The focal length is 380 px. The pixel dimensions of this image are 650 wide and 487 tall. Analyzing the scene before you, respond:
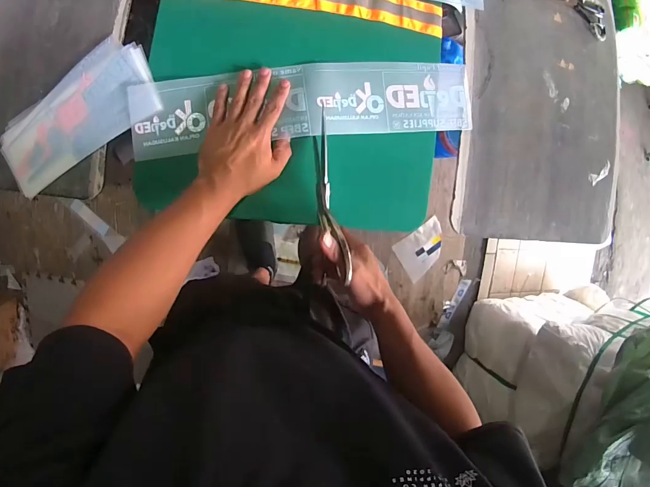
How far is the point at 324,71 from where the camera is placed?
0.457 meters

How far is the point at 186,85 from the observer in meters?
0.435

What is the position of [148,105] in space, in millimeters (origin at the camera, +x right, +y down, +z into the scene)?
(-223, -172, 423)

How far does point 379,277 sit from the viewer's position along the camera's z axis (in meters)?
0.437

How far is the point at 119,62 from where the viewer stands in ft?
1.324

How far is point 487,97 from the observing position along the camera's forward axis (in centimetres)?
51.1

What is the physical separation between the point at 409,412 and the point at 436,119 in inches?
15.04

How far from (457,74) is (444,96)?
0.145ft

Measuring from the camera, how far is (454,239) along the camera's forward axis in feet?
4.737

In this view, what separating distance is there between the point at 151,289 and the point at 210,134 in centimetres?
20.3

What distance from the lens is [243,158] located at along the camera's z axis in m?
0.427

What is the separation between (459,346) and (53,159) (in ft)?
5.113

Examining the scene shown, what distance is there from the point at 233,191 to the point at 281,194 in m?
0.091

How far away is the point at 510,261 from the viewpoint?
164.9 cm

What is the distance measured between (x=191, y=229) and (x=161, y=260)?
0.050 metres

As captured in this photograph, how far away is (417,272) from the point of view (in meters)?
1.435

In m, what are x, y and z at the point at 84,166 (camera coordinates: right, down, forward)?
(-0.325, -0.096, 0.432)

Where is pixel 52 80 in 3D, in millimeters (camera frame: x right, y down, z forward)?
(-372, -214, 384)
